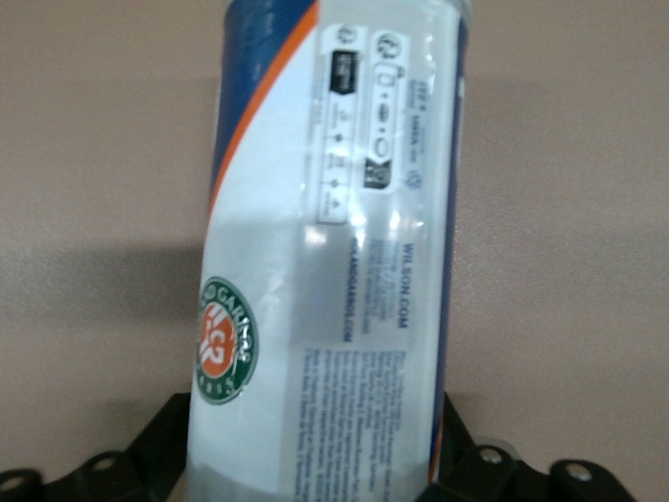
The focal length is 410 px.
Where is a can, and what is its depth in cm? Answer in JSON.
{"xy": [321, 344], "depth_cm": 9.5}
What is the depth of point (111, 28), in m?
0.156
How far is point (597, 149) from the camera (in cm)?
15.7
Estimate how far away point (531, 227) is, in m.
0.156
